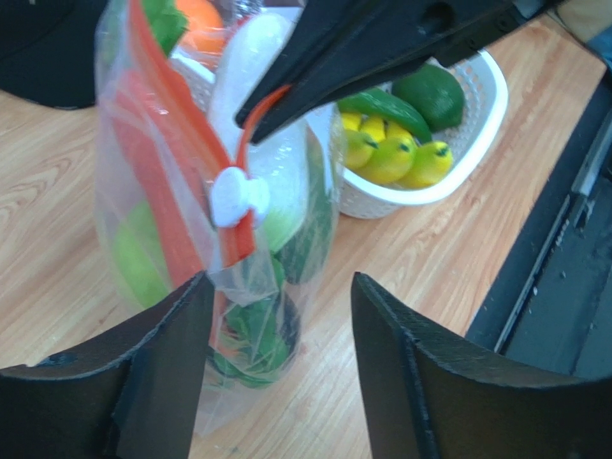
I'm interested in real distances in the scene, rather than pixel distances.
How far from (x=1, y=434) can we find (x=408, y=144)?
0.28m

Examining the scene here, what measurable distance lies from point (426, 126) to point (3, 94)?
413mm

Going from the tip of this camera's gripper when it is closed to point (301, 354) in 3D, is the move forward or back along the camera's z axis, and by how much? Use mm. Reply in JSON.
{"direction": "forward", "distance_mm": 195}

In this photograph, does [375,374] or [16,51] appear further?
[16,51]

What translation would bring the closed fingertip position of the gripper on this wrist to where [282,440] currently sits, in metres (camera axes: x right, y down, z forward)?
(-0.010, 0.141, 0.164)

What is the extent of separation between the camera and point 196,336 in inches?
4.62

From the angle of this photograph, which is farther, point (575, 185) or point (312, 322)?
point (575, 185)

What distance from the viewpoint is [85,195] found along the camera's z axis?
1.162 ft

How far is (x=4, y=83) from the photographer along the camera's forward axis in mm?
369

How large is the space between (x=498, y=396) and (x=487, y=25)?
125mm

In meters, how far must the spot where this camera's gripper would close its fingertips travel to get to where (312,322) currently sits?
0.22

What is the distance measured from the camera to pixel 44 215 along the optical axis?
1.111 ft

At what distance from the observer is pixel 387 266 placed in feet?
1.31

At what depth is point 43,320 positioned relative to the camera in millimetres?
305

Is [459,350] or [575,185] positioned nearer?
[459,350]

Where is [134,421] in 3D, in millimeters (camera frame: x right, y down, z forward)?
(-30, 34, 70)

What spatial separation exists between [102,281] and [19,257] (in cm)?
6.8

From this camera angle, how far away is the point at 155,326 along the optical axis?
93mm

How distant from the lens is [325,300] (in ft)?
1.21

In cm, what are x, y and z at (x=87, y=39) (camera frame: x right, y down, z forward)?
(-21.2, -18.5, 39.1)

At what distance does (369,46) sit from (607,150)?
55.6 cm

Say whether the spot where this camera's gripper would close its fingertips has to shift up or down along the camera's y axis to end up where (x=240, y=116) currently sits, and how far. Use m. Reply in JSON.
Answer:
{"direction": "up", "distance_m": 0.062}

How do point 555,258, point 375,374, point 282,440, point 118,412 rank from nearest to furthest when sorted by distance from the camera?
point 118,412
point 375,374
point 282,440
point 555,258

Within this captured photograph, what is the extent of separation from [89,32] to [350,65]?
0.38 metres

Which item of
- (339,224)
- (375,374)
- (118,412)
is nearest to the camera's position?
(118,412)

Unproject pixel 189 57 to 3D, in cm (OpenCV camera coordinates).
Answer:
(-9.9, -14.6, 34.7)

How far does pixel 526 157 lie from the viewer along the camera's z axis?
508 mm
